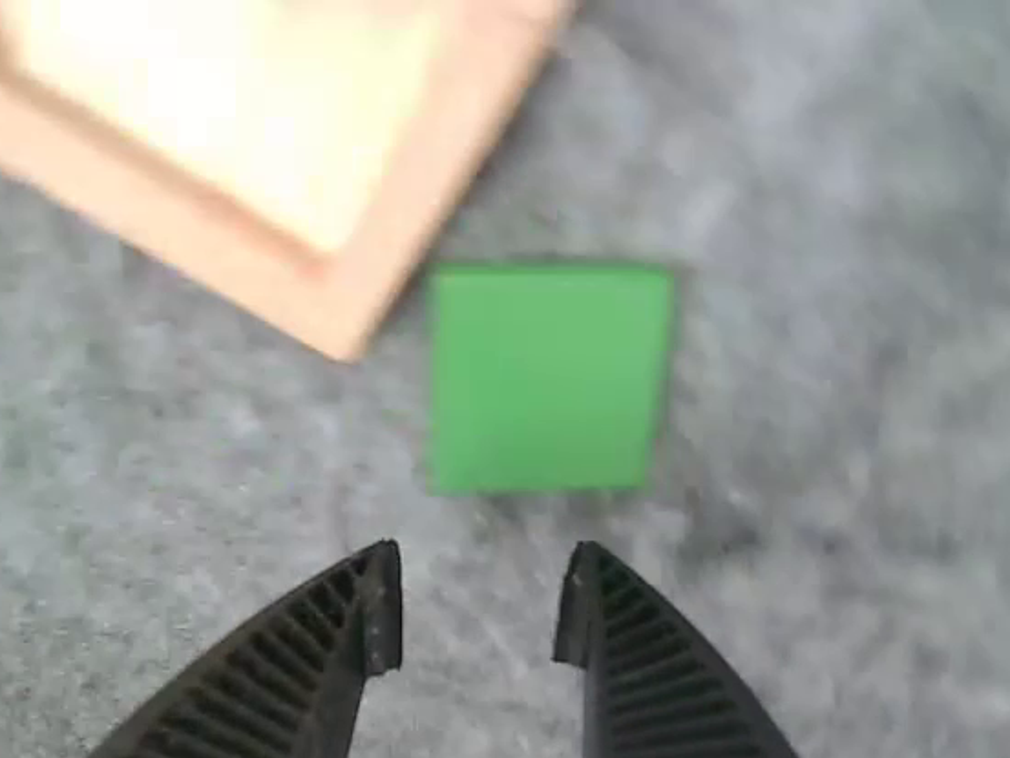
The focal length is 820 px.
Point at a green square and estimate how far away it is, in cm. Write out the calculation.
Pixel: (550, 373)
Opposite edges: (431, 378), (667, 378)
Size in pixels = 667 - 431 = 236 px
Actual size ≈ 3.7 cm
Distance = focal length · actual size / size in pixels = 820 · 3.7 / 236 = 12.9 cm
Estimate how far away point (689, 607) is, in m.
0.15
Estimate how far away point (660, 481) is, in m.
0.14
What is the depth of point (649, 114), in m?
0.12
